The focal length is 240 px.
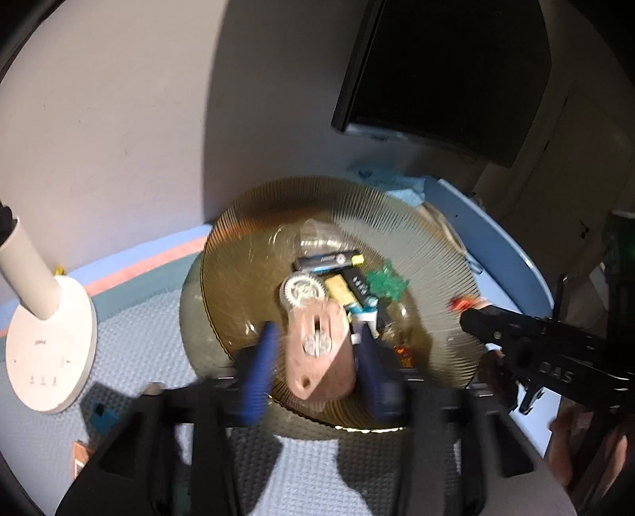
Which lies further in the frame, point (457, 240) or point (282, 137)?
point (457, 240)

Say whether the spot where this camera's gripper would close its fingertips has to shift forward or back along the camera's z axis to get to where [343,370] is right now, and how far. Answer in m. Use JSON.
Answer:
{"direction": "back", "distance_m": 0.030}

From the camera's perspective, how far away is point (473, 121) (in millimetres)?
289

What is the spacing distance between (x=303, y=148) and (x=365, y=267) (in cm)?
17.6

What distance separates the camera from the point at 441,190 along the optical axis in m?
0.431

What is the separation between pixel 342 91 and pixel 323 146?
145 mm

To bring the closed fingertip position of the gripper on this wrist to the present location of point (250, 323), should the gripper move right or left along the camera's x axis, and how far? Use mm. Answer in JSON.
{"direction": "left", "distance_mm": 51}

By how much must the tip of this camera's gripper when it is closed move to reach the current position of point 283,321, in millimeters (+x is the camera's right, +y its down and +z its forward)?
(-29, 15, 83)

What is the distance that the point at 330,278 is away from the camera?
26.4 centimetres

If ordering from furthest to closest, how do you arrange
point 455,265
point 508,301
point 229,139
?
point 508,301
point 455,265
point 229,139

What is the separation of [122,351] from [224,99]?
0.256m

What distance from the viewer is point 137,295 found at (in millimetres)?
190

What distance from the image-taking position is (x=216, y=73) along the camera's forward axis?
16.4 centimetres

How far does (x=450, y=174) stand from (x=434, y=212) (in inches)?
13.22

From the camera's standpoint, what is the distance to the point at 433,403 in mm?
61

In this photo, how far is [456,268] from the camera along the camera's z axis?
0.252 m

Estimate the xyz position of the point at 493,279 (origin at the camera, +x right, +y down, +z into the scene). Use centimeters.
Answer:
(34.6, 2.7, 38.3)

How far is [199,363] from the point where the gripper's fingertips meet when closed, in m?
0.113

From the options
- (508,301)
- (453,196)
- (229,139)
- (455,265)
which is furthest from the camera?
(453,196)

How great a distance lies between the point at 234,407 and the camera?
0.065m

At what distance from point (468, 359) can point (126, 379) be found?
287 millimetres

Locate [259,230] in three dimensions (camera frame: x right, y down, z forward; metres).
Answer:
(-0.056, -0.035, 0.241)

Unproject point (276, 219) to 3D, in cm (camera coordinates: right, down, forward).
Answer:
(-4.2, -5.0, 25.7)

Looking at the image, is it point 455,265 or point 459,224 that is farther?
point 459,224

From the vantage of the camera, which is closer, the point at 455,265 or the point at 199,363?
the point at 199,363

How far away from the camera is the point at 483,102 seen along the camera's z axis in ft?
0.865
